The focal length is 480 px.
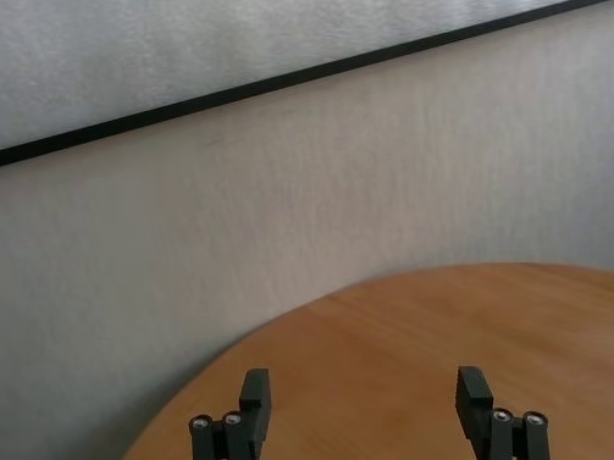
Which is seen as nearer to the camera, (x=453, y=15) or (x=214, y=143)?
(x=214, y=143)

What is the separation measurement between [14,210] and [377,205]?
345mm

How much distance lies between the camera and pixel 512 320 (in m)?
0.440

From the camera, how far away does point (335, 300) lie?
1.756 feet

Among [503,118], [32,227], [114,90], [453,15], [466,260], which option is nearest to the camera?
[114,90]

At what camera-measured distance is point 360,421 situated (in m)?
0.374

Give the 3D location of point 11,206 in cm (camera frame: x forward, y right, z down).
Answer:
(39.6, -23.6, -1.8)

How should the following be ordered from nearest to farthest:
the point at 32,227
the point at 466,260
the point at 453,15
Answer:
1. the point at 32,227
2. the point at 453,15
3. the point at 466,260

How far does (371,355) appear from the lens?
44.1 centimetres

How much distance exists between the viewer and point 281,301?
527 mm

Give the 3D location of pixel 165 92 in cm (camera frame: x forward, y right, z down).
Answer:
(39.6, -11.3, -11.1)

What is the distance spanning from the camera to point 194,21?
0.387 meters

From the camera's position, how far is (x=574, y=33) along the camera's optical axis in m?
0.570

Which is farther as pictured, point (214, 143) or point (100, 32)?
point (214, 143)

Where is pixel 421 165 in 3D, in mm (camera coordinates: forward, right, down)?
(544, 132, -74)

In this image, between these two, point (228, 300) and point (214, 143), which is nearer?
point (214, 143)

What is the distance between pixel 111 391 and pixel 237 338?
0.133 m

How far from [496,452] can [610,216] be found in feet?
2.442

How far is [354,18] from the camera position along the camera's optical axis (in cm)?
43.6

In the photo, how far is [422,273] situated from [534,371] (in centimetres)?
18.4

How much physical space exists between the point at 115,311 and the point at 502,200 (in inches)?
18.81

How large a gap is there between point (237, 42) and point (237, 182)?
0.126 meters

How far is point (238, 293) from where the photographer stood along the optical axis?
50.3 cm
